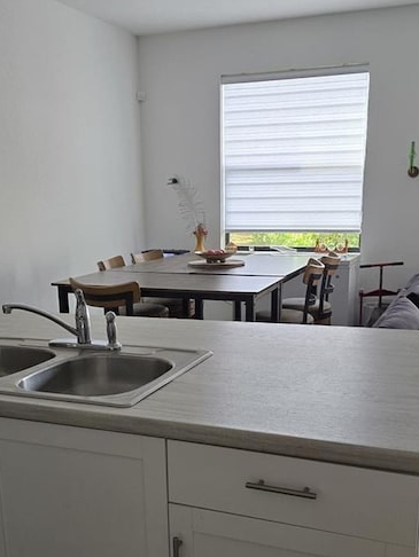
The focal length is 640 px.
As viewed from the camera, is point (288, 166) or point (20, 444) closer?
point (20, 444)

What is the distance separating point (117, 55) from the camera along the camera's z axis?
20.7 feet

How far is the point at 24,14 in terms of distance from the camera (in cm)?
497

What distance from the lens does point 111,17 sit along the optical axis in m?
5.93

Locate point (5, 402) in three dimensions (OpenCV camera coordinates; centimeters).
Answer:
(-46, 28, 141)

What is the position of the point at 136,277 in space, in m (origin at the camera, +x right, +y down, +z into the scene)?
(-0.48, 0.00, 4.23)

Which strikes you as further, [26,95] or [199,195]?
[199,195]

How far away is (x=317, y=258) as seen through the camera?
5.00 meters

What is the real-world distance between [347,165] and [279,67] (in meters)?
1.09

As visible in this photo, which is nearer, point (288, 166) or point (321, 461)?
point (321, 461)

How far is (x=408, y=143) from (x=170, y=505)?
5162 millimetres

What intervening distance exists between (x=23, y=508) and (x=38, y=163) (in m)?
4.03

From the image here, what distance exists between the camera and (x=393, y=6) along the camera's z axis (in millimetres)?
5763

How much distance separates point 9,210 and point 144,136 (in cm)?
233

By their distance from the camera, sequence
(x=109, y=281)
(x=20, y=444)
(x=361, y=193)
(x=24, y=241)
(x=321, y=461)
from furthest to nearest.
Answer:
(x=361, y=193)
(x=24, y=241)
(x=109, y=281)
(x=20, y=444)
(x=321, y=461)

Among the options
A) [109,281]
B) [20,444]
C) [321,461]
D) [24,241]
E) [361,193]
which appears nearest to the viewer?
[321,461]

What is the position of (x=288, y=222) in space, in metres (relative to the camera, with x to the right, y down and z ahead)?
(0.77, -0.53, 6.40)

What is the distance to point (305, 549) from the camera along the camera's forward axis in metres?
1.20

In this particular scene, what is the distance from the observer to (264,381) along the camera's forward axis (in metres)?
1.52

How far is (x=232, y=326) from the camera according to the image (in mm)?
2169

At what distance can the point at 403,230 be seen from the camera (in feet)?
19.4

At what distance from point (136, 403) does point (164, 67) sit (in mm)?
5755

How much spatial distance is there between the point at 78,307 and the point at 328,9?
4808mm
